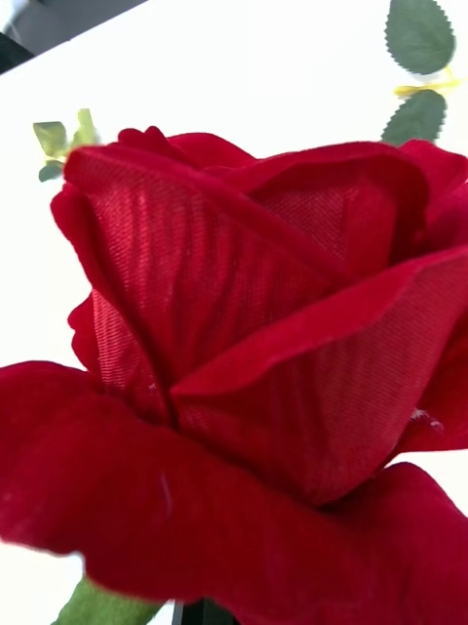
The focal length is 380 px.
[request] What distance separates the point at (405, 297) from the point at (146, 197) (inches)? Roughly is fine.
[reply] The straight-line distance between the point at (405, 297) and the point at (146, 197) is 2in.
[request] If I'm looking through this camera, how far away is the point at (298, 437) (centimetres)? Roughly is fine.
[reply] The distance between the lens and the point at (298, 437) is 7cm.
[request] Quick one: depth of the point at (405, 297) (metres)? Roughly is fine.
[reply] Relative to the camera, the point at (405, 297) sits at a depth of 0.06m.
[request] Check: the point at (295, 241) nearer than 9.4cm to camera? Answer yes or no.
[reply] Yes
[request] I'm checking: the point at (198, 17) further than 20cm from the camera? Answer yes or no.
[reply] Yes
